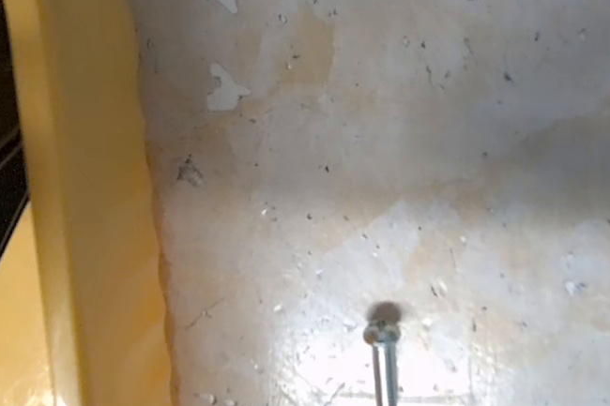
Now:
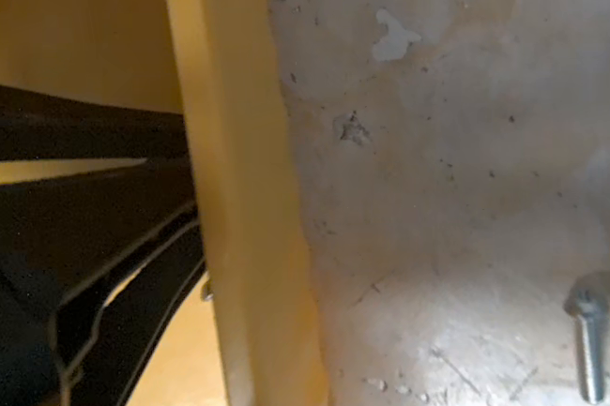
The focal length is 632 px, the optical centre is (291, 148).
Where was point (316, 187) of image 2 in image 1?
[157, 223]
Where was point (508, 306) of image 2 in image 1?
[321, 331]
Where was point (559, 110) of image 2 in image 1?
[367, 164]
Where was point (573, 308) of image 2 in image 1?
[371, 336]
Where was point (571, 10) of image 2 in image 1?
[378, 78]
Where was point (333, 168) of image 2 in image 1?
[172, 206]
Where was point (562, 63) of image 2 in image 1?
[370, 123]
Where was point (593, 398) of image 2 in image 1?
out of view
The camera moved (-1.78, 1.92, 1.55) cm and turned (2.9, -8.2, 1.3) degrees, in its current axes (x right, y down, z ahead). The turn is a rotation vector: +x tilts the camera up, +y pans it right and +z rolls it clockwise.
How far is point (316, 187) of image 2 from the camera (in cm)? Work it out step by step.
Same point in image 1: (157, 223)
Lens distortion: small
Without the rotation = (157, 223) rotated by (-2.9, 8.2, -1.3) degrees = (251, 256)
Disparity in y = 256 − 187 = 69 px
Pixels from centre = 256 − 148 = 108 px
Depth = (focal length × move down − pixels from centre × move ahead) / disparity = (632 × 1.92 − 108 × 1.55) / 69 = (1213.44 − 167.4) / 69 = 1046.04 / 69 = 15.2 cm
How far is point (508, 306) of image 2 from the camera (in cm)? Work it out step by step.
Same point in image 1: (321, 331)
Lens distortion: small, but non-square pixels can throw off triangulation
Depth by eye ≈ 14.8 cm
